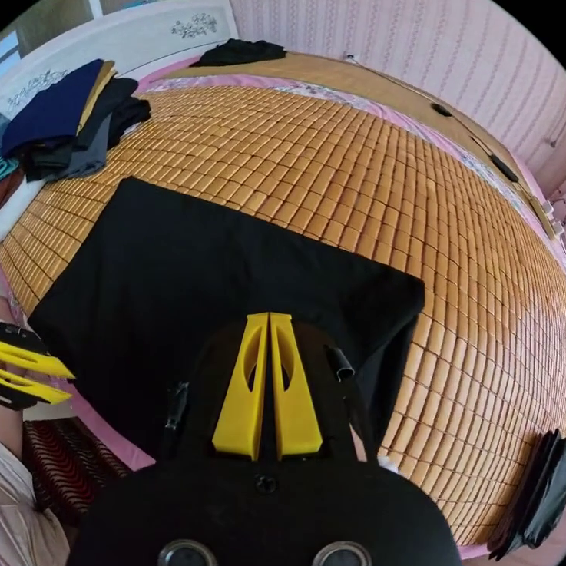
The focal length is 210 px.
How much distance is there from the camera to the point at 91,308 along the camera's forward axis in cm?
20.0

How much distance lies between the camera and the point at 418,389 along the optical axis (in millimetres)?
187

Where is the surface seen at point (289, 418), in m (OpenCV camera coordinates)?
(0.003, 0.043, 0.060)

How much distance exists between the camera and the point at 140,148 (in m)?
0.351

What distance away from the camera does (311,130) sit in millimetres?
384

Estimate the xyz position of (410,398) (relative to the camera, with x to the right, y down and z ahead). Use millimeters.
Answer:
(139, 116, 183)

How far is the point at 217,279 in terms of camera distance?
8.90 inches

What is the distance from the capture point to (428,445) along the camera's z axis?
16.0 cm

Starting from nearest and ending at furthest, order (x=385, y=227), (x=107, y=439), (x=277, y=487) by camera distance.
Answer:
(x=277, y=487) < (x=107, y=439) < (x=385, y=227)

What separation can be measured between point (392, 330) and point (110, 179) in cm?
52.1

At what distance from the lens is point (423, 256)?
0.864 feet

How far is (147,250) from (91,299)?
9.8 cm

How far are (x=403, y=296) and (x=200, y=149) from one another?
0.402m

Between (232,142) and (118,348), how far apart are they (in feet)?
1.250

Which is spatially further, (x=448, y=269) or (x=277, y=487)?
(x=448, y=269)

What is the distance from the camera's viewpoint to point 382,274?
0.785 feet

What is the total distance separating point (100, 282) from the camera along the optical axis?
21.5 cm

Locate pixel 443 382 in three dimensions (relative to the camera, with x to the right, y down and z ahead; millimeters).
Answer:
(189, 106, 191)

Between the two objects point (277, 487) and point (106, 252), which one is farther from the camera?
point (106, 252)

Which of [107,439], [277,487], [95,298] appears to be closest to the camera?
[277,487]

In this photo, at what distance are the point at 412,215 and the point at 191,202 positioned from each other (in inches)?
12.86

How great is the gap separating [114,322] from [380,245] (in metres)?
0.339
